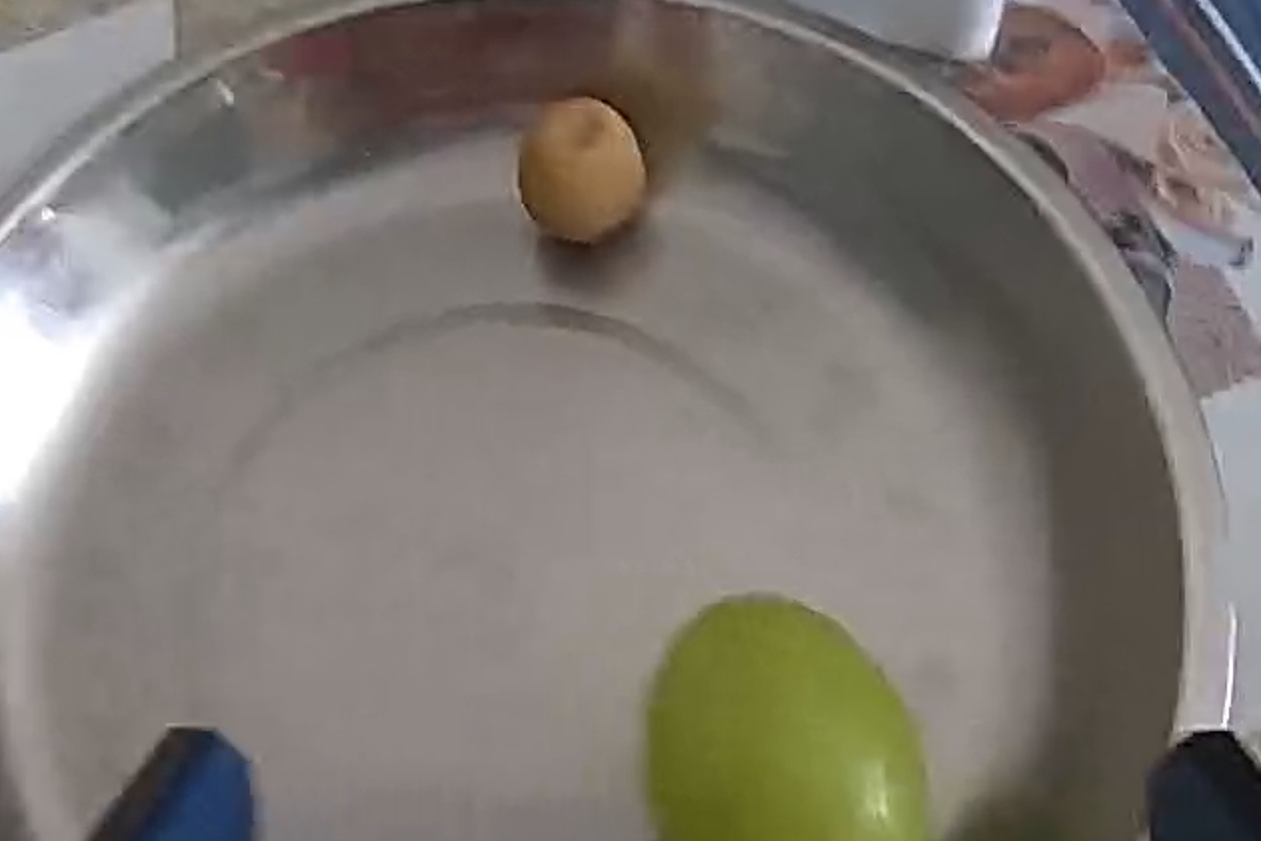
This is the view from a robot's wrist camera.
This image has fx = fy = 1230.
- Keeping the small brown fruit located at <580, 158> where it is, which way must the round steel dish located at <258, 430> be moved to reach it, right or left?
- Right
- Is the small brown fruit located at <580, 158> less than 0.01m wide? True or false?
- False
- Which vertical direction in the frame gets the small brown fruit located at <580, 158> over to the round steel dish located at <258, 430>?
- Down
